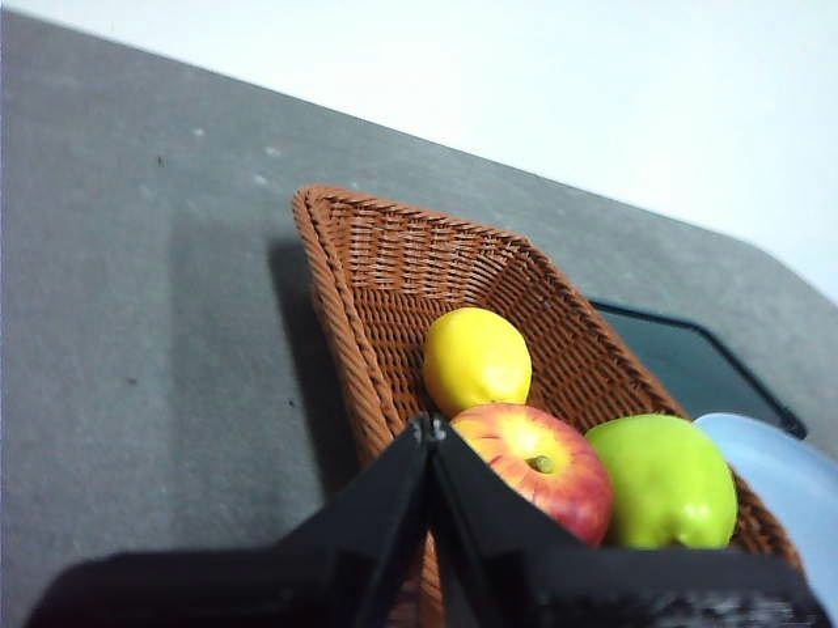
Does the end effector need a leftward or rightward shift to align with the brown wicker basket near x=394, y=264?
left
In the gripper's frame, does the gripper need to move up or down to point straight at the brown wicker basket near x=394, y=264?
down
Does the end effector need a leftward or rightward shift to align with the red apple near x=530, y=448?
right
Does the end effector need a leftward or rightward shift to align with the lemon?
right
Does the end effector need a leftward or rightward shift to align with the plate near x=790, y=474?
right
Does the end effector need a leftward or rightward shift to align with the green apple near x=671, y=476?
right
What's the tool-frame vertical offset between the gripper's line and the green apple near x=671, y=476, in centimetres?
down 7.2
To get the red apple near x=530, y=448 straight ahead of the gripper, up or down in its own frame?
down
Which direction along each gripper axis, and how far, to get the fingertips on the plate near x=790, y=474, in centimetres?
right 27.1, then down 19.7, then forward 26.2
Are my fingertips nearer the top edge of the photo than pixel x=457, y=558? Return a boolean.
True
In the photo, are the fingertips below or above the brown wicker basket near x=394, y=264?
Below
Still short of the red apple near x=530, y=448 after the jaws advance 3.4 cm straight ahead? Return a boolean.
True
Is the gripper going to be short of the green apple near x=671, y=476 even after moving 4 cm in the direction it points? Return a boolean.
True
